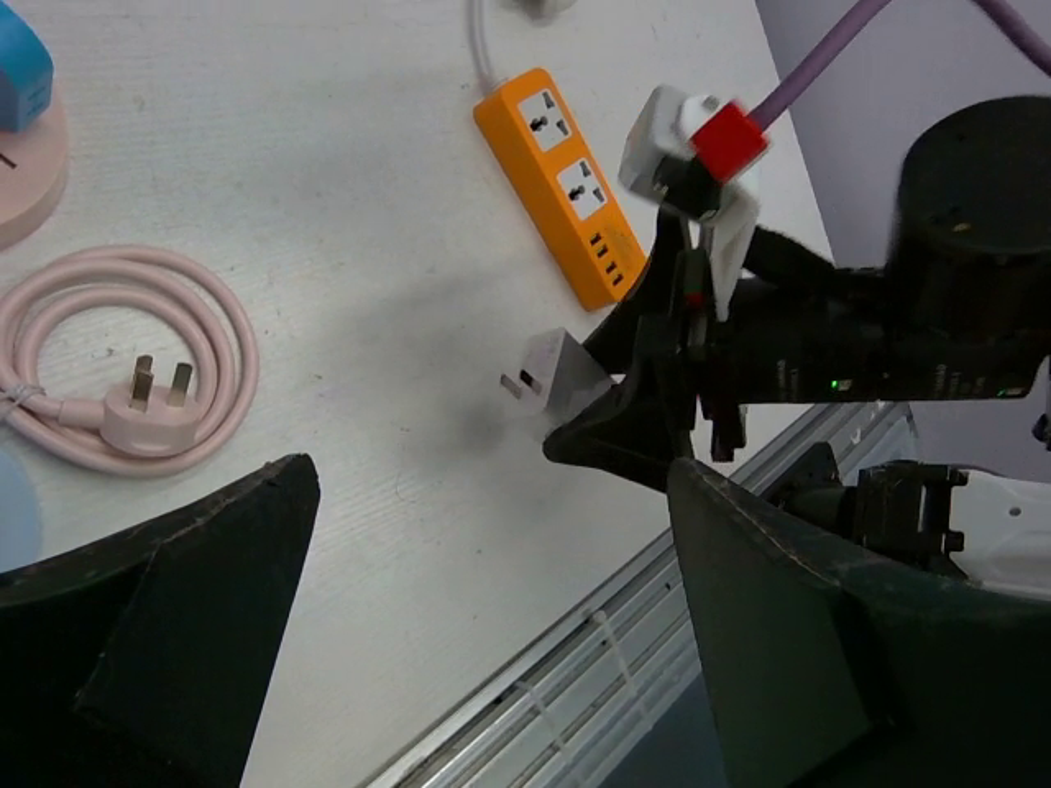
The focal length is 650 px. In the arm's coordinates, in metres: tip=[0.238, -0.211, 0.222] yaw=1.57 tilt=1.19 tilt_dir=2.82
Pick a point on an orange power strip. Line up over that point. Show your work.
Orange power strip: at (527, 123)
Where the gripper would land: (238, 496)
Error right in the picture ≈ 0.142 m
Error up in the picture ≈ 0.235 m
Picture right, in the arm's axes = (cos(yaw), sin(yaw)) = (cos(1.57), sin(1.57)) = (0.001, 1.000)
Picture up, in the arm's axes = (-sin(yaw), cos(yaw)) = (-1.000, 0.001)
Move = error right * picture right + error up * picture up = 0.142 * (0.001, 1.000) + 0.235 * (-1.000, 0.001) = (-0.235, 0.142) m
Target = tip + move = (0.238, -0.211) + (-0.235, 0.142) = (0.003, -0.069) m
Distance to move = sqrt((-0.235)^2 + 0.142^2) = 0.275 m
Lined up already (within 0.02 m)? 0.275 >= 0.02, so no
